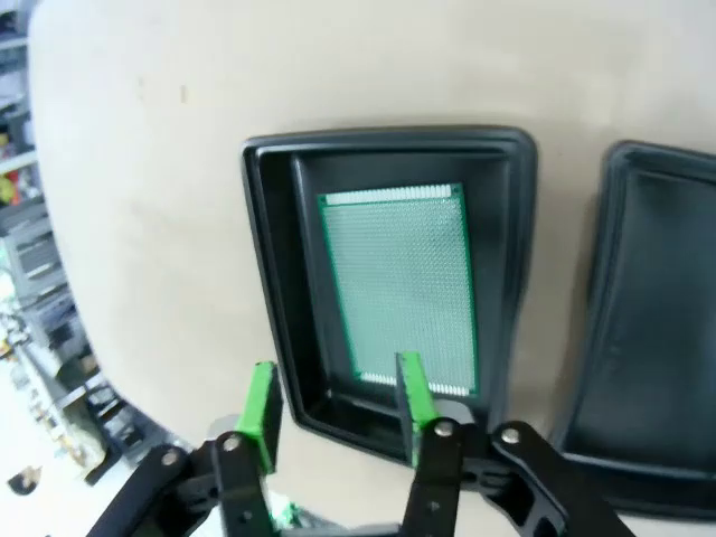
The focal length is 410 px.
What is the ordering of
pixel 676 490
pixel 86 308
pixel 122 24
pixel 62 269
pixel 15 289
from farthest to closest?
pixel 62 269, pixel 15 289, pixel 86 308, pixel 122 24, pixel 676 490

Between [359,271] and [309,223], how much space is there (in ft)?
0.127

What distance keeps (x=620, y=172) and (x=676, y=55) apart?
6.3 centimetres

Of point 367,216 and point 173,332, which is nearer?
point 367,216

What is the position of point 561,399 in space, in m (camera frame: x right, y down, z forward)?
(0.108, 0.065, 0.193)

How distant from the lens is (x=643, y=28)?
0.108 metres

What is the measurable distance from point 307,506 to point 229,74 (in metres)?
0.403

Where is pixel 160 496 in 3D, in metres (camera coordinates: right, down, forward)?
(-0.049, 0.054, 0.081)

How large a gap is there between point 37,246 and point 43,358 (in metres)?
0.724

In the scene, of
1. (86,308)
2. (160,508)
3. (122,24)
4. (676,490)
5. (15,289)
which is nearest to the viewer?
(160,508)

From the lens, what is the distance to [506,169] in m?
0.159

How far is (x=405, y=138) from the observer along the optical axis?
0.149 metres

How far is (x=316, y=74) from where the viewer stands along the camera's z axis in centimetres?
18.7

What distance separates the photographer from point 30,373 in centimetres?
155.9

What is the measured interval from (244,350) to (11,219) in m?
2.315

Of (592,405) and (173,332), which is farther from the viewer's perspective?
(173,332)

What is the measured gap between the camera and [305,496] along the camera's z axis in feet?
1.224

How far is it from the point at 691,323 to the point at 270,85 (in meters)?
0.246

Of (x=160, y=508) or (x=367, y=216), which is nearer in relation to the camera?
(x=160, y=508)

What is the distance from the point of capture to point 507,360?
6.59 inches

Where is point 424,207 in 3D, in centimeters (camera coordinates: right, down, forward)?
(3.0, -3.3, 18.7)

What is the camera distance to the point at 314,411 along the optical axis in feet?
0.862

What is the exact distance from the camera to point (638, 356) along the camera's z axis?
6.29 inches
